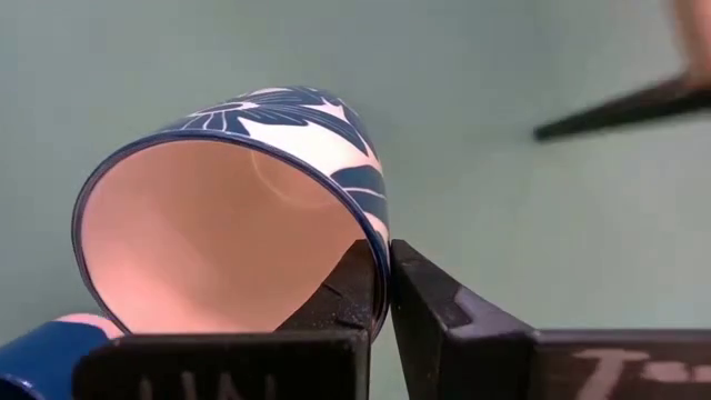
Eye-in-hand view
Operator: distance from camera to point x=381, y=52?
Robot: ~273 millimeters
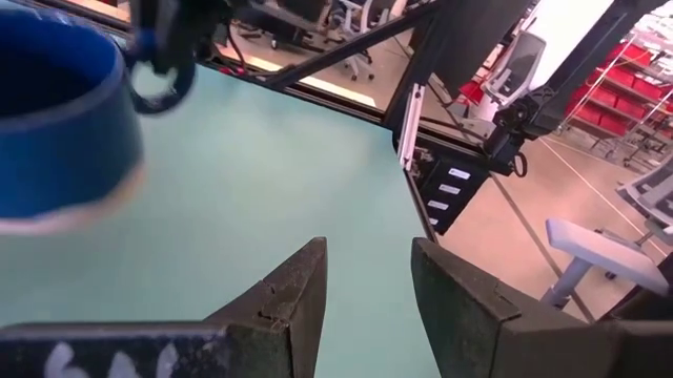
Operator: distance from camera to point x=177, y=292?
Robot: ~250 millimeters
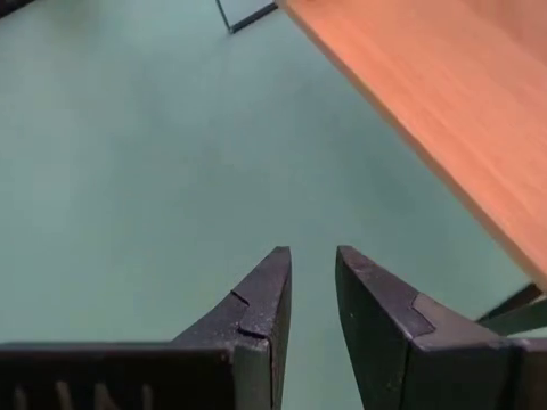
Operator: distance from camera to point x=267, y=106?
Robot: ~398 millimeters
